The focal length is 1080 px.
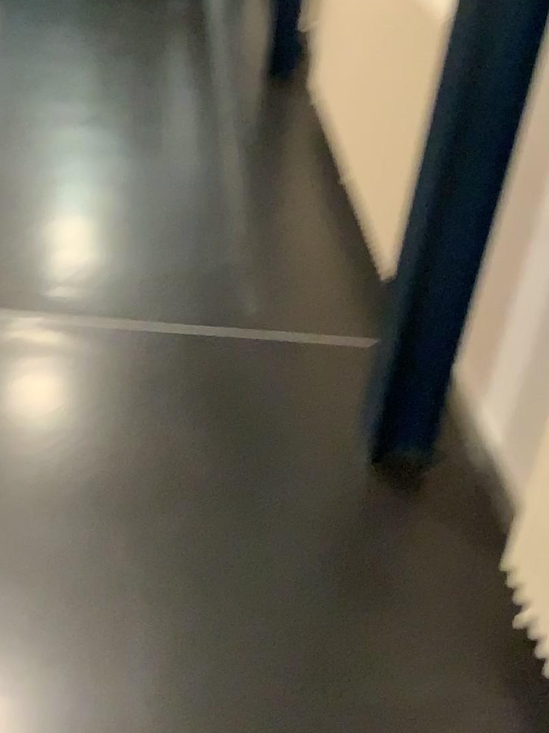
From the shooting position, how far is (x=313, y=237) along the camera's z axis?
3.72m

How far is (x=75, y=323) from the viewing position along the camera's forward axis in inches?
118

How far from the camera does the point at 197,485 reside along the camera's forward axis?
2.42m

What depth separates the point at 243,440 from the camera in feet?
8.56

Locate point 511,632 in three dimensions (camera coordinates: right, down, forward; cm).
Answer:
(46, 51, 210)

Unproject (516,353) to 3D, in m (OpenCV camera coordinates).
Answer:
(0.51, -0.03, 2.35)

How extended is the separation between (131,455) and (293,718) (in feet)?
2.73

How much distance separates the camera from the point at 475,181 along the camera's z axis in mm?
2296

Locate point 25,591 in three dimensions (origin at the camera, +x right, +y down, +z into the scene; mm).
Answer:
(-481, 435, 2039)

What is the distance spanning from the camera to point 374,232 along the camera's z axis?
314 centimetres

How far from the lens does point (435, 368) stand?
8.30 feet

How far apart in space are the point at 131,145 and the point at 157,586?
9.39 ft

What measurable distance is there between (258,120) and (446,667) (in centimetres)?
330

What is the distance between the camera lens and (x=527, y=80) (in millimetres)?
2329

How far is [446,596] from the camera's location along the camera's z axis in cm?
220
